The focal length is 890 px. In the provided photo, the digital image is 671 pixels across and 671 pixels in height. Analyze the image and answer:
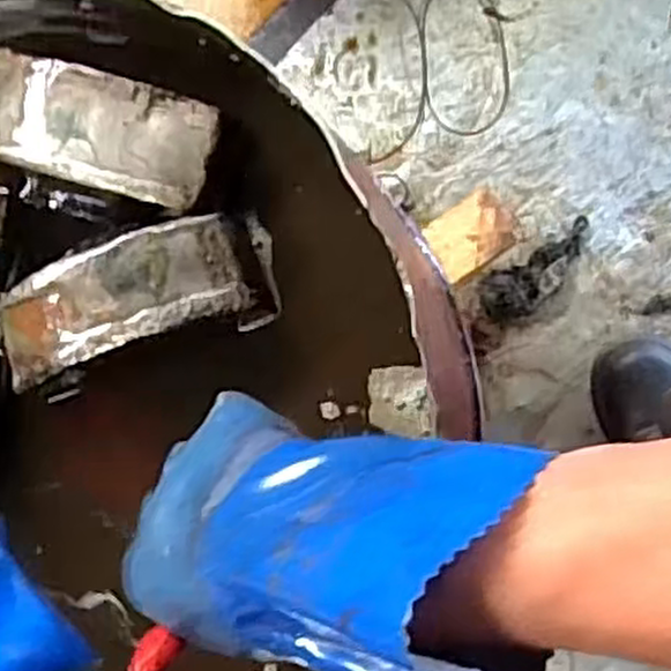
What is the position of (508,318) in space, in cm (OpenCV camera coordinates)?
(15.7, -1.6, 79.7)

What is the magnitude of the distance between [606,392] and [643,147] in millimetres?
232

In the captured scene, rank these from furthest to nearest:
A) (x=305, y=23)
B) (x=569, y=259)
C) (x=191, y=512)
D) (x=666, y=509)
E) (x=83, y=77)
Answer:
(x=305, y=23), (x=569, y=259), (x=83, y=77), (x=191, y=512), (x=666, y=509)

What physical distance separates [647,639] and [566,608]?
0.080 feet

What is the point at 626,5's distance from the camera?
81.5cm

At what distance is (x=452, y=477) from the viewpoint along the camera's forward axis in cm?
27.9

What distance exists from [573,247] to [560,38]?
0.656ft

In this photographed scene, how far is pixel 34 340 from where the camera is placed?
1.716 ft

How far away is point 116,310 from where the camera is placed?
1.636 feet

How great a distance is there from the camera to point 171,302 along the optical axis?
49.4cm

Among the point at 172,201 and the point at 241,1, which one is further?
the point at 241,1

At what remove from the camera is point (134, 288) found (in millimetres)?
497

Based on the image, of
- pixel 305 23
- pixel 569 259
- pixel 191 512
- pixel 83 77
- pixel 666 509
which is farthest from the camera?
pixel 305 23

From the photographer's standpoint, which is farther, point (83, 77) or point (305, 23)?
point (305, 23)

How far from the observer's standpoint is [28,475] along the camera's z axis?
56.0 cm

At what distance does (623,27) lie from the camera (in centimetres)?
81.6

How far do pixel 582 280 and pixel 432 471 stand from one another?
54.1 centimetres

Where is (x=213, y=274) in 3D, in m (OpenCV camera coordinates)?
(-0.067, -0.034, 0.497)

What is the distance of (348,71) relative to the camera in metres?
0.86

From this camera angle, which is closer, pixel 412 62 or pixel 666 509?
pixel 666 509

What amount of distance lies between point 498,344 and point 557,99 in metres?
0.24

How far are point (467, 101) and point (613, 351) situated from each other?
10.81 inches

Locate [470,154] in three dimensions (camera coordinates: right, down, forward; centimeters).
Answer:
(12.7, -16.9, 83.1)
